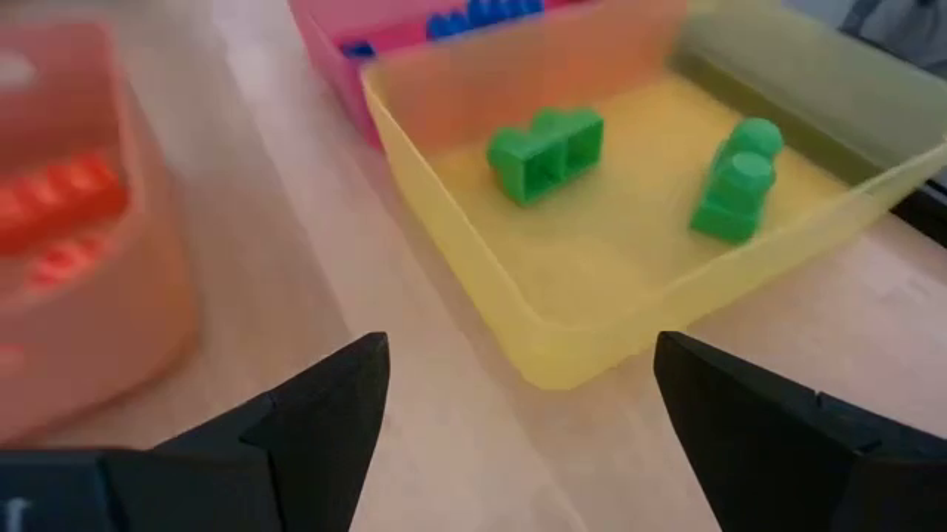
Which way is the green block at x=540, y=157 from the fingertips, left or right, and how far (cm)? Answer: 2.6 cm to the right
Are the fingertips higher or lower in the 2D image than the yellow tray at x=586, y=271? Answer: lower
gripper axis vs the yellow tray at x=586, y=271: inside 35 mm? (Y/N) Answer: N
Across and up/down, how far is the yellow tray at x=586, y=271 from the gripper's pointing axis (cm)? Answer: 4.6 cm to the right; 3.2 cm down
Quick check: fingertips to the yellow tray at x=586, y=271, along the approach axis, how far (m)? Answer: 0.134 m
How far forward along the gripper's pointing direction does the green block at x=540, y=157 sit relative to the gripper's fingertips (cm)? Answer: 17.8 cm
